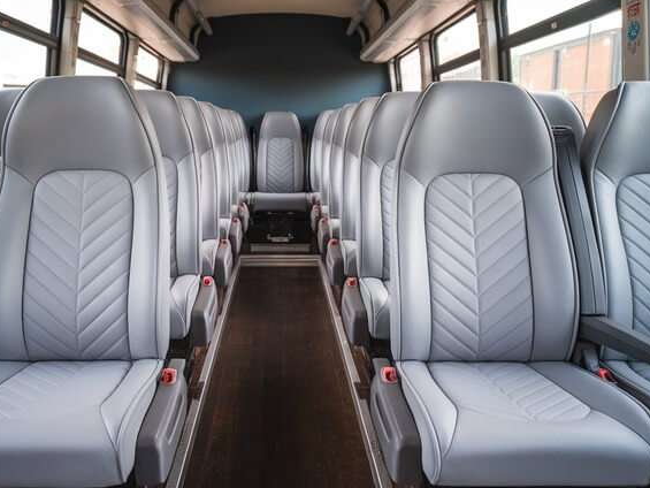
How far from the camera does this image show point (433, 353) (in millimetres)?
1828

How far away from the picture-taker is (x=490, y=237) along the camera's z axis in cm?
186

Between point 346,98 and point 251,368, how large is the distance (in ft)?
26.0

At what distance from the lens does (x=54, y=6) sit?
5161 millimetres

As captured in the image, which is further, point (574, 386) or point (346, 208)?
point (346, 208)

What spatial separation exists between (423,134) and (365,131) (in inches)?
45.9

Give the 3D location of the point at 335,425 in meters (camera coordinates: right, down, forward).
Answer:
(0.04, 0.82, 2.59)

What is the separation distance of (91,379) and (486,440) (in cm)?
107

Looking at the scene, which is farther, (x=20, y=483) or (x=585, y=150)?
(x=585, y=150)

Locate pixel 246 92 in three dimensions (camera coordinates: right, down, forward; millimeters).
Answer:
(-1409, -2712, 10096)

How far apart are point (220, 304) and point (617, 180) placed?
2.65 metres

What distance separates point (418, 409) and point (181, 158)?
164 cm

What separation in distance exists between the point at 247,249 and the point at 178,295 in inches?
151

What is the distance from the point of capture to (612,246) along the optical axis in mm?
1954

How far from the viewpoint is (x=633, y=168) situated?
1.98m

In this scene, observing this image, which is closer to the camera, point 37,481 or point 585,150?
point 37,481

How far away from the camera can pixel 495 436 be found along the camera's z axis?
1372 millimetres

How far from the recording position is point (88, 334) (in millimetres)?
1701

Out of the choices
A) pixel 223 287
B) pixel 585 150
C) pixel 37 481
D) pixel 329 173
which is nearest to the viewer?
pixel 37 481

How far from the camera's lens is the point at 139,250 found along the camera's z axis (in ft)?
5.62

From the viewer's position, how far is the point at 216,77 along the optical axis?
33.1 ft

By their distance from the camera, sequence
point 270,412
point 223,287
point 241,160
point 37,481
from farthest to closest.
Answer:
point 241,160
point 223,287
point 270,412
point 37,481

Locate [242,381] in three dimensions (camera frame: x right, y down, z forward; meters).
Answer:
(-0.45, 0.74, 3.01)
